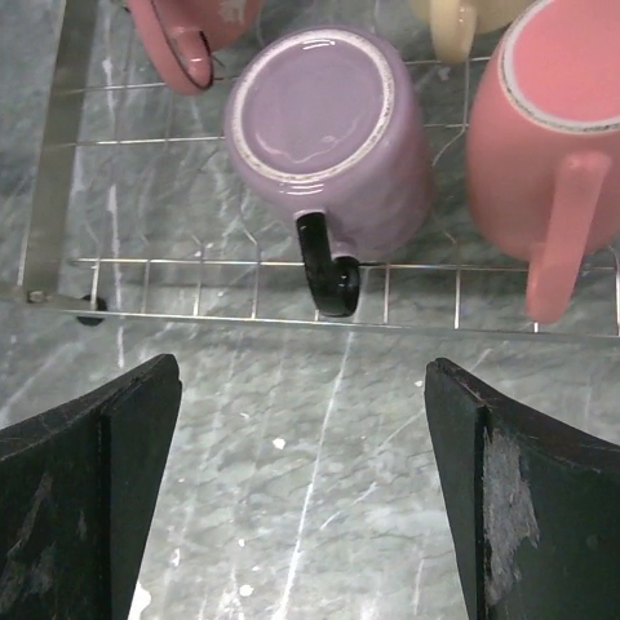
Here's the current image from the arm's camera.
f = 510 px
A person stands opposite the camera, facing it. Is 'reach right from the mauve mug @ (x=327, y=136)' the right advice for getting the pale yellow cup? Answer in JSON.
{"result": "no"}
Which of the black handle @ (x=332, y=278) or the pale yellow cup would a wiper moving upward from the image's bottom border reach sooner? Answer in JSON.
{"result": "the black handle"}
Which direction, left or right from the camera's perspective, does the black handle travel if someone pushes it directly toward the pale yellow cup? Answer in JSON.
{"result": "right"}
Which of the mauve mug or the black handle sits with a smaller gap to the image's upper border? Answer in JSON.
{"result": "the mauve mug"}
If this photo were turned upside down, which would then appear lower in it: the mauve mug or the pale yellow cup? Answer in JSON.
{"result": "the pale yellow cup"}
